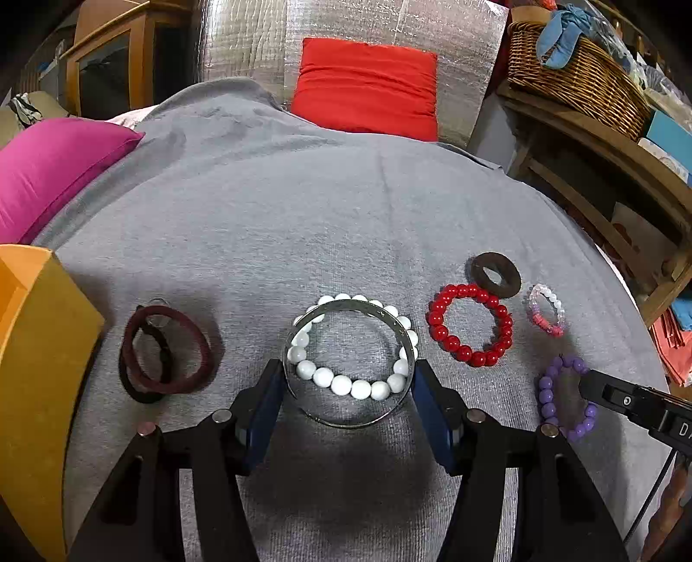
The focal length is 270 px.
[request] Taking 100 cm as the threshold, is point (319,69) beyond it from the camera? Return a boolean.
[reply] false
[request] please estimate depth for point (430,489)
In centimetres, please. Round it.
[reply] Roughly 9 cm from the viewpoint.
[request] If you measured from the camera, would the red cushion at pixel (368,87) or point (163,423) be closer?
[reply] Looks like point (163,423).
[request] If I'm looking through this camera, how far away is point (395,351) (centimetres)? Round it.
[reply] About 14 cm from the camera.
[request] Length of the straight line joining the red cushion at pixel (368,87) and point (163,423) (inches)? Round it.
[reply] I get 30 in.
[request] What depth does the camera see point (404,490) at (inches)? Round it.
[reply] About 4 in from the camera.
